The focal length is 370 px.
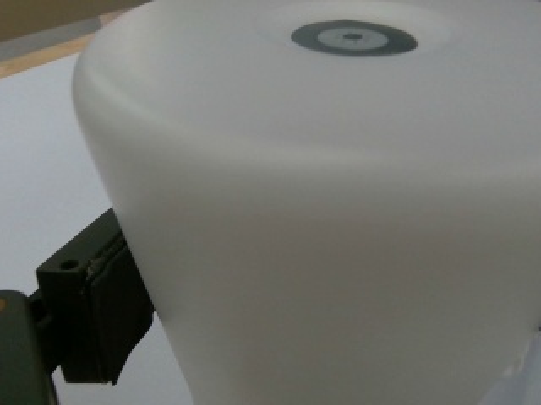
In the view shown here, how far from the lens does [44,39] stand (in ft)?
4.983

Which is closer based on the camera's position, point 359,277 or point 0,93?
point 359,277

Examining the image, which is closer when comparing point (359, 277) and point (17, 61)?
point (359, 277)

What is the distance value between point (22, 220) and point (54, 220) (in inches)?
0.70

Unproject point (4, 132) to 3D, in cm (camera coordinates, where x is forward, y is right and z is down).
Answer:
(27.6, -19.3, -5.1)

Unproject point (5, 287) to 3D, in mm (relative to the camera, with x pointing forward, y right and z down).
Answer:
(179, -124, 40)

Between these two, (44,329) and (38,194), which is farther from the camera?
(38,194)

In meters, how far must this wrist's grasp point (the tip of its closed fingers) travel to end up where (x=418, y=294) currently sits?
0.064

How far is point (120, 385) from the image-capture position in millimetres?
145

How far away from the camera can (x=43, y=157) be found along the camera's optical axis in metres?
0.253

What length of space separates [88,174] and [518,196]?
0.245 m

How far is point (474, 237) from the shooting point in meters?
0.042

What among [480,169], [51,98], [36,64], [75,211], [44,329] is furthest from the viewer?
[36,64]

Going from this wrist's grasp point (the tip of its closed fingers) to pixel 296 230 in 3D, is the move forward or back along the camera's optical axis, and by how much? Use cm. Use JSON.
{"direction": "back", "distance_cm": 6.7}

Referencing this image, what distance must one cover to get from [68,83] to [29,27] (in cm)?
146.4

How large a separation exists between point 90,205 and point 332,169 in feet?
0.684

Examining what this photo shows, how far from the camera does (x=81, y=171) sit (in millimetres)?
241

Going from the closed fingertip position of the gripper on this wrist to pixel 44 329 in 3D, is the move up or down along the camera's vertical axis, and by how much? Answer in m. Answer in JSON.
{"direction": "down", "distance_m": 0.021}

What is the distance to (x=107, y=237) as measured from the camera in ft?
0.253

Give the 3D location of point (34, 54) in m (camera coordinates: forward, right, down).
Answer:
(0.422, -0.263, -0.165)

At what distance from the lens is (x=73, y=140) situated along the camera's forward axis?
0.266 metres

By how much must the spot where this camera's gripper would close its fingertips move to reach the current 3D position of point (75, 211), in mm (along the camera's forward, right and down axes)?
(104, -127, 3)

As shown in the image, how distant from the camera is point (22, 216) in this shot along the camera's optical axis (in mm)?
213

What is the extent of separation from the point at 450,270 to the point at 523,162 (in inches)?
0.61

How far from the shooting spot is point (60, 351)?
0.242ft

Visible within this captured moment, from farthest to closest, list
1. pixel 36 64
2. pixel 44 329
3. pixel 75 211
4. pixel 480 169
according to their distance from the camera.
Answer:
pixel 36 64
pixel 75 211
pixel 44 329
pixel 480 169
